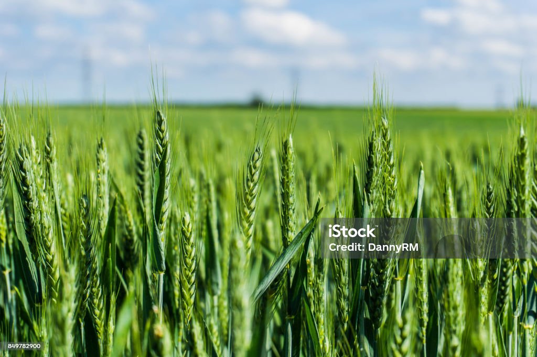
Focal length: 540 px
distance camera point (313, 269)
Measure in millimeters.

496 mm

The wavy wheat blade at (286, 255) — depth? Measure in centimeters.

49 cm

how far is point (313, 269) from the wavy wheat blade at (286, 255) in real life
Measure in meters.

0.03 m

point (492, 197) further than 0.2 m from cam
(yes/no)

yes

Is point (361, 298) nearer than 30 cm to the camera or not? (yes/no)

no

